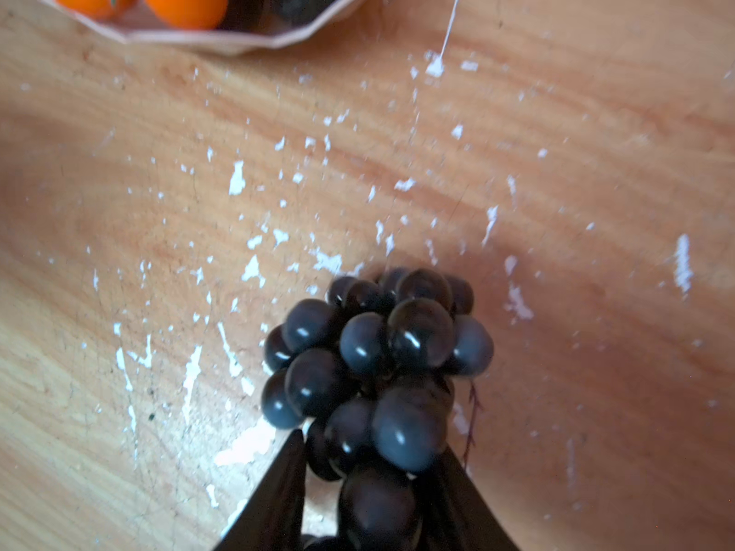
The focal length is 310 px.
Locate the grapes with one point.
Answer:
[378, 352]

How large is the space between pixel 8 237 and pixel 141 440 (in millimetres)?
148

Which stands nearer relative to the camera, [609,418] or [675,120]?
[609,418]

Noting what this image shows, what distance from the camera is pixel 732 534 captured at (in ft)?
0.49

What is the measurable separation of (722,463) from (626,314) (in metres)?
0.08

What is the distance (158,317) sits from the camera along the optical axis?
179mm

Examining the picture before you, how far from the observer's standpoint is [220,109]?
0.651 feet

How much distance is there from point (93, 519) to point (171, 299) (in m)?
0.11

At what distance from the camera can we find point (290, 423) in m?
0.10

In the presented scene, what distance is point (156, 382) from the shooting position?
0.17 m

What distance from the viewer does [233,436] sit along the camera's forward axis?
0.17 metres

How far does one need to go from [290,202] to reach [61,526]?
20.1cm

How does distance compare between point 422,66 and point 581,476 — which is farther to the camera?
point 422,66

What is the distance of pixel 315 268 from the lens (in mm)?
179

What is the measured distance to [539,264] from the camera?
0.17 m

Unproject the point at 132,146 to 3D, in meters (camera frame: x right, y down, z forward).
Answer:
(-0.152, -0.078, 0.197)

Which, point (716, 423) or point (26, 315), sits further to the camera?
point (26, 315)

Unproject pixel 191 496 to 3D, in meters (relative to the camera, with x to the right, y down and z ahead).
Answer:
(-0.092, 0.107, 0.163)
